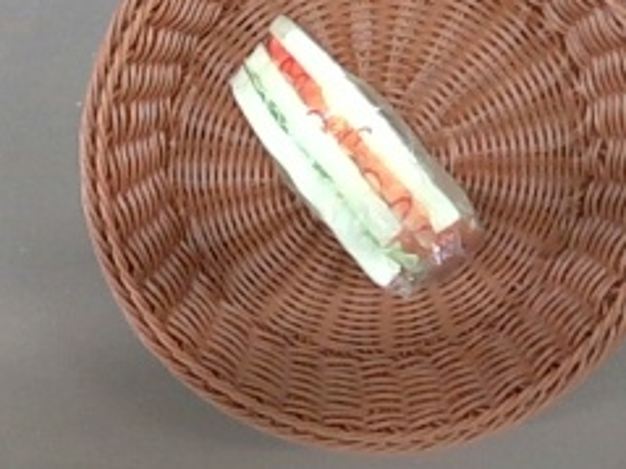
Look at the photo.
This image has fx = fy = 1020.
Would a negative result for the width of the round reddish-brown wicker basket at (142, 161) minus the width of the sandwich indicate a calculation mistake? Yes.
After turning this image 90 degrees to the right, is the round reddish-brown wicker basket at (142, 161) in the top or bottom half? Top.
